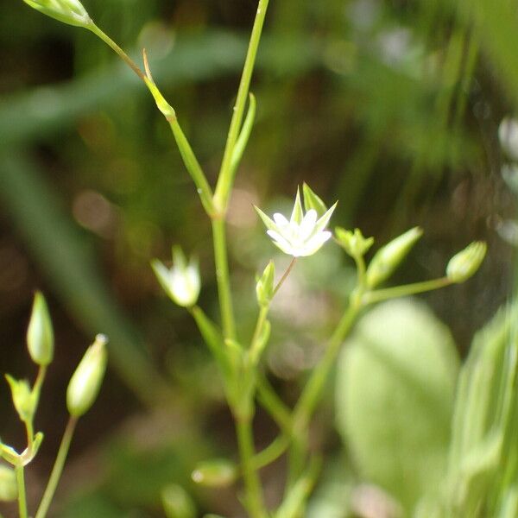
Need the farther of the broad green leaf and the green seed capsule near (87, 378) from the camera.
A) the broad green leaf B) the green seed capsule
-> A
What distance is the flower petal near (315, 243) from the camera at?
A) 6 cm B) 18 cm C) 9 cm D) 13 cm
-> C
